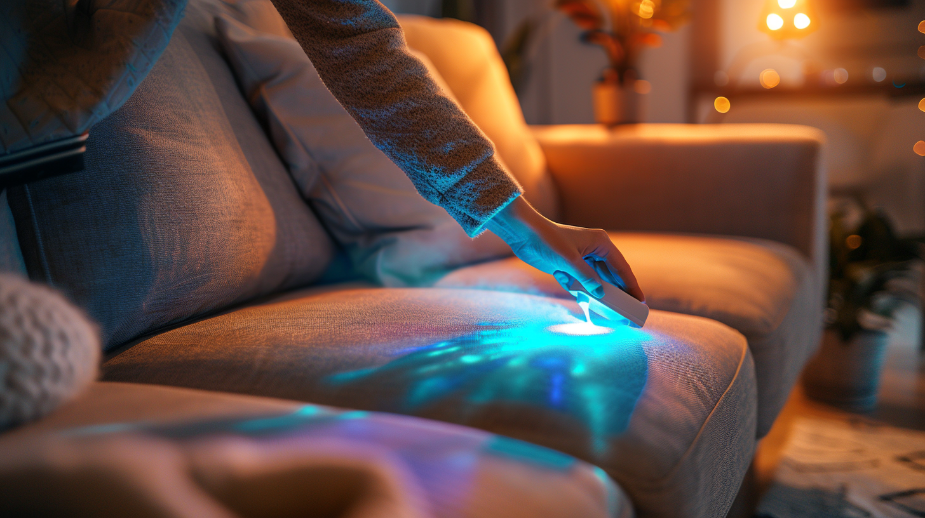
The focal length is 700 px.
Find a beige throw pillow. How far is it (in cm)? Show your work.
Position in the image: (346, 166)
Edges: (215, 18), (440, 274)
Size in the image = √((440 - 215)² + (274 - 18)²) = 341 px
Actual size ≈ 53.7 cm
Distance from the camera = focal length · actual size / size in the image = 700 · 53.7 / 341 = 110.2 cm
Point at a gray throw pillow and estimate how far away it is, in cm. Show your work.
Position in the image: (173, 204)
Edges: (76, 301), (253, 119)
Size in the image = √((253 - 76)² + (301 - 119)²) = 254 px
Actual size ≈ 31.0 cm
Distance from the camera = focal length · actual size / size in the image = 700 · 31.0 / 254 = 85.4 cm
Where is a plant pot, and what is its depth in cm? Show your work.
Position in the image: (847, 370)
Edges: (817, 400), (884, 332)
Size in the image = √((884 - 817)² + (400 - 332)²) = 95 px
Actual size ≈ 21.9 cm
Distance from the camera = focal length · actual size / size in the image = 700 · 21.9 / 95 = 161.4 cm
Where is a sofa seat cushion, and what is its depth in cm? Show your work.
Position in the image: (705, 291)
Edges: (444, 277), (816, 321)
Size in the image = √((816 - 444)² + (321 - 277)²) = 375 px
Actual size ≈ 58.6 cm
Distance from the camera = focal length · actual size / size in the image = 700 · 58.6 / 375 = 109.4 cm
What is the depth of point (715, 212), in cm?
153.1
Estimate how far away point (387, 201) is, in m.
1.112
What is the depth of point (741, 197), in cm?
150.9
